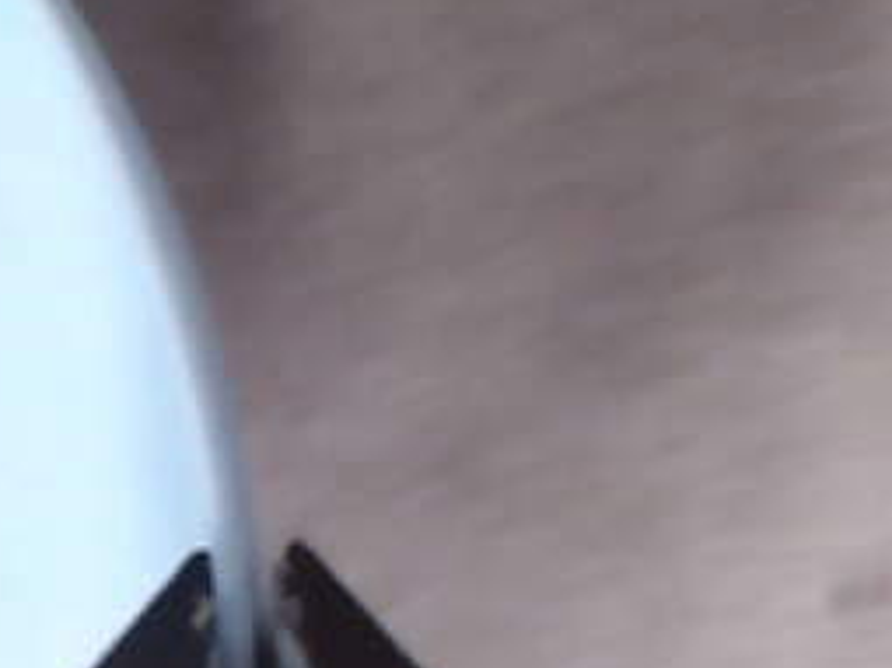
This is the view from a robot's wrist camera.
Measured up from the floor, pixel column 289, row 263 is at 0 mm.
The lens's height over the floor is 234 mm.
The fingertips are 111 mm off the floor.
